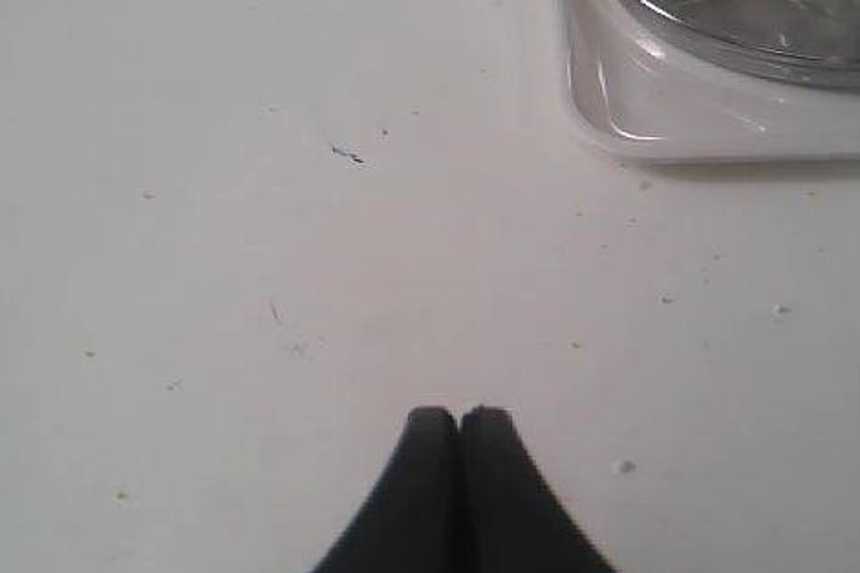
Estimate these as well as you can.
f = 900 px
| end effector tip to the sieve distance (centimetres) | 22.8 |
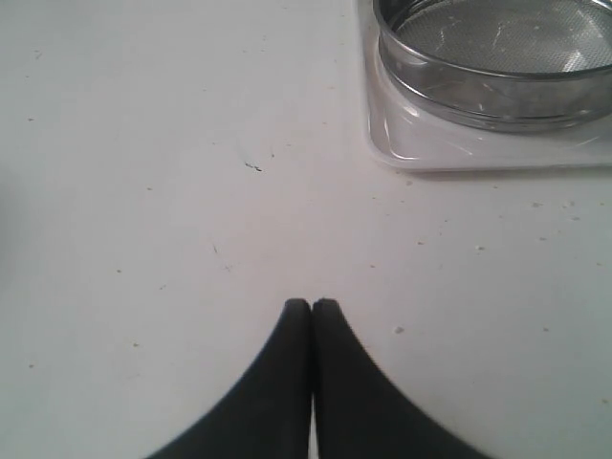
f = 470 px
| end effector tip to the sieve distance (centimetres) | 22.3 |
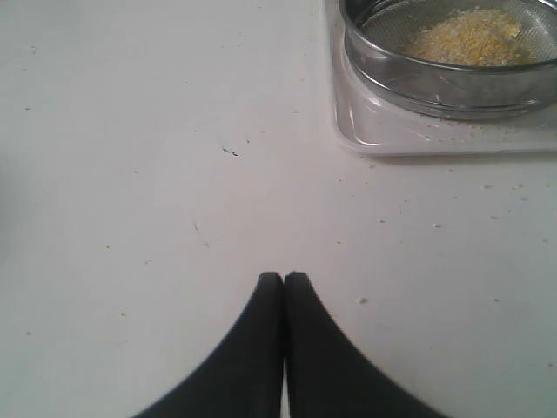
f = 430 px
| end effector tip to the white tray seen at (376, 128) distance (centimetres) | 22.7 |
